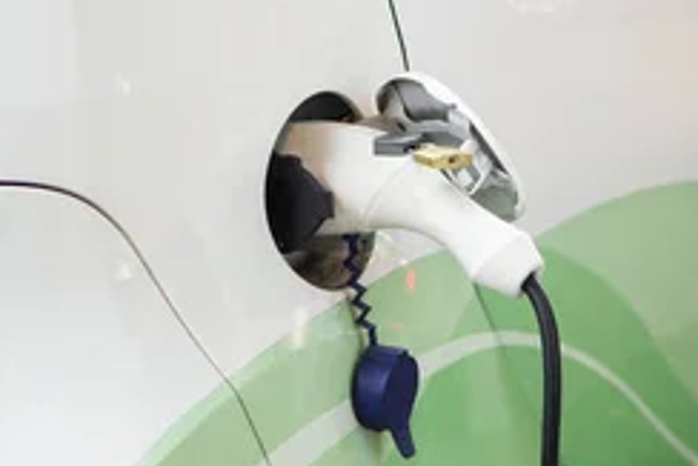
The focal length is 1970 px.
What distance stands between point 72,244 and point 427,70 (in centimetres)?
37

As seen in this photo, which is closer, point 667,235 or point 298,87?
point 298,87

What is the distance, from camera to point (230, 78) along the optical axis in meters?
1.32

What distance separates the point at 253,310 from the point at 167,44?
20 centimetres

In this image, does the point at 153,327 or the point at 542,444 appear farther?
the point at 542,444

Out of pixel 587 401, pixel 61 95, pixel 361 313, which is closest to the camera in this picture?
pixel 61 95

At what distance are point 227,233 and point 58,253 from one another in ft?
0.45

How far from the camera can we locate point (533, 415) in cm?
166

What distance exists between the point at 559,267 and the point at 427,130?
34 cm

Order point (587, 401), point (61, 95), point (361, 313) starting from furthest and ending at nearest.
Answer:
point (587, 401) → point (361, 313) → point (61, 95)

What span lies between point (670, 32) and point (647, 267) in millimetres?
218

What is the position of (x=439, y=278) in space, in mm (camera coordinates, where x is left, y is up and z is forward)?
(-70, -35, 1528)

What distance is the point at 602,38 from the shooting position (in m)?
1.70

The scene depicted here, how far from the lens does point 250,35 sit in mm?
1328

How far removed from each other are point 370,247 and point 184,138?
219 millimetres

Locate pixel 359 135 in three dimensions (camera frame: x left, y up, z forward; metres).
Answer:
(-0.01, 0.07, 1.38)

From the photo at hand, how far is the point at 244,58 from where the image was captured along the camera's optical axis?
133 cm

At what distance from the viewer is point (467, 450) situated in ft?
5.17

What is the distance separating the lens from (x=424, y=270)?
1.51 m

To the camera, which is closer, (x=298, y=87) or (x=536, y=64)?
(x=298, y=87)

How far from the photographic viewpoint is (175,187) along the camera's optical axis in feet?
4.21

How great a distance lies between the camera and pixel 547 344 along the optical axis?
1.49 metres

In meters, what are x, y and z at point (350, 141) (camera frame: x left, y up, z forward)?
(0.00, 0.06, 1.38)
